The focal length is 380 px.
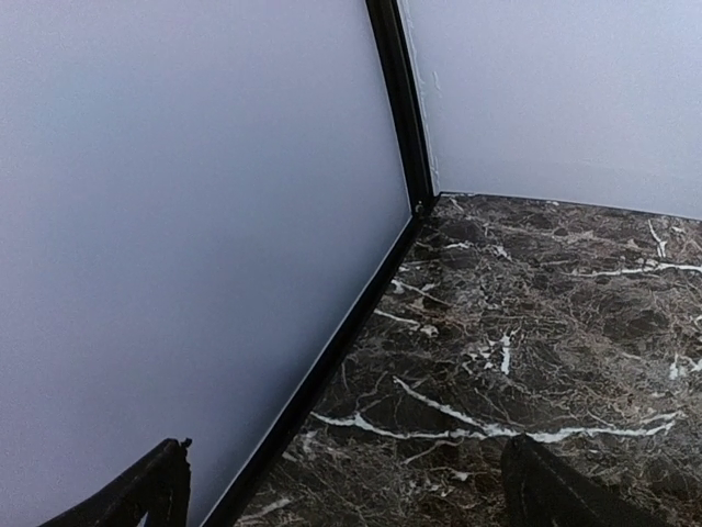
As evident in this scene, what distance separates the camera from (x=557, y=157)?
412mm

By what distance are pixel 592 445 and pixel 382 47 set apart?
465mm

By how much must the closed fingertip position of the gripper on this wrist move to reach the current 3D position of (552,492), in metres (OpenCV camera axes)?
(0.045, -0.003, -0.027)

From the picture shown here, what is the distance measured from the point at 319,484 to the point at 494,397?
0.464ft

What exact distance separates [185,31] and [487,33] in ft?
1.11

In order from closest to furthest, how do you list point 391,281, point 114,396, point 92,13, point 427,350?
1. point 92,13
2. point 114,396
3. point 427,350
4. point 391,281

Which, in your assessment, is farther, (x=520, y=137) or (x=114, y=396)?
(x=520, y=137)

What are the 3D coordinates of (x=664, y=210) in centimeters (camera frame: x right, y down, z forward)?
(41.9, -7.1, 36.1)

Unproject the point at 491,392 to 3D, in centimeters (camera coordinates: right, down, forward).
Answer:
(11.3, 9.6, 25.7)

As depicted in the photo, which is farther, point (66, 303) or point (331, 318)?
point (331, 318)

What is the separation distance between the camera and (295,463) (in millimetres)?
251

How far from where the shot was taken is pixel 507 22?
1.114 ft

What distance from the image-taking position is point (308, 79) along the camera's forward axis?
315 millimetres

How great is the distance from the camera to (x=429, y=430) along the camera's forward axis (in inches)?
9.76

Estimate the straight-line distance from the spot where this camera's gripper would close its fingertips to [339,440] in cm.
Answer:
18.4

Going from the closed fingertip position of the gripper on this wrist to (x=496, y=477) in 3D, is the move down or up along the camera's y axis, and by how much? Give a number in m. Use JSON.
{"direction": "down", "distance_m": 0.085}

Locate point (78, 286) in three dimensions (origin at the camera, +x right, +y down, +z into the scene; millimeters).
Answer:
(-143, 11, 169)

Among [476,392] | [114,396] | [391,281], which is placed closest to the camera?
[114,396]

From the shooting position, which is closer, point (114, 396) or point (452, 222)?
point (114, 396)

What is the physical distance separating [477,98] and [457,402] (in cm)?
36.2

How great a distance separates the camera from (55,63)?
0.14 m

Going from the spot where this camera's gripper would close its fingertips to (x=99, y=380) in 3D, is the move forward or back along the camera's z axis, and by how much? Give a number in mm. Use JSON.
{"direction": "forward", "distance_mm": 89}

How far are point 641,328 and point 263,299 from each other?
327 millimetres

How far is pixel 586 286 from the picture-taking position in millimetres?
306

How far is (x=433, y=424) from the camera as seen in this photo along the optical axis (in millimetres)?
251

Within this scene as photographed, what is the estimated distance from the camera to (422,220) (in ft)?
1.63

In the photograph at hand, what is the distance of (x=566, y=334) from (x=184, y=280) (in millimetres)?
299
